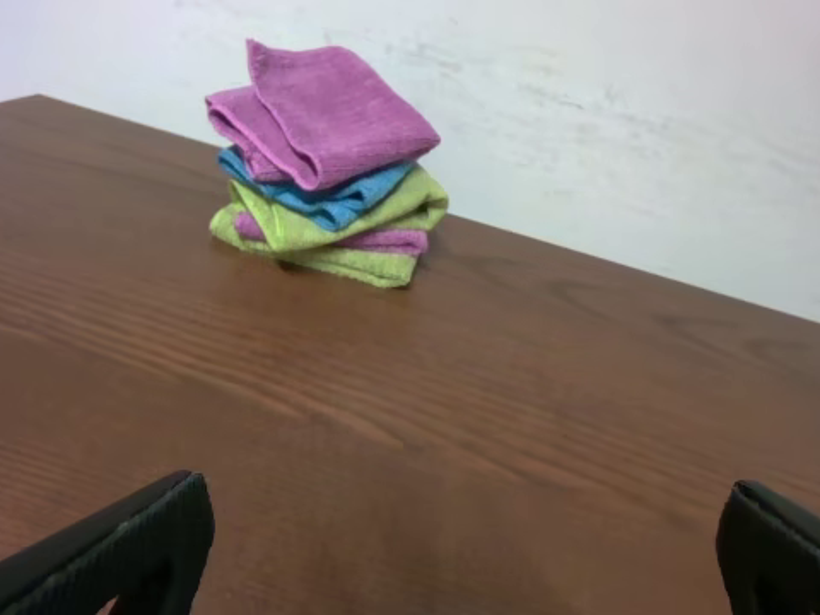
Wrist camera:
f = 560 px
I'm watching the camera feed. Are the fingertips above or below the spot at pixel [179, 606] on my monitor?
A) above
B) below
A
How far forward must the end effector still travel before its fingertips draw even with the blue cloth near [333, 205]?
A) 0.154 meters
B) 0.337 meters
B
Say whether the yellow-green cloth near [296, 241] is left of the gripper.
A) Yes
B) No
A
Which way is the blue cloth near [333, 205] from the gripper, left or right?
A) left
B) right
A
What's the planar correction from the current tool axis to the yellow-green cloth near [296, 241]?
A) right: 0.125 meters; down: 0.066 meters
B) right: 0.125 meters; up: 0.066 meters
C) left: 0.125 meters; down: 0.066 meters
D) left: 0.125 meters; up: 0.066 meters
C
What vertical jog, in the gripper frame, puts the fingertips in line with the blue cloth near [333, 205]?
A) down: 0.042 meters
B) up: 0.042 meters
A
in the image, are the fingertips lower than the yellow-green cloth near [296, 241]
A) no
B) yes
B
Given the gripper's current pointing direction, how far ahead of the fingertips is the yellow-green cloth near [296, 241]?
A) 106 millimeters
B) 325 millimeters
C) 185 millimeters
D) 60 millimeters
B
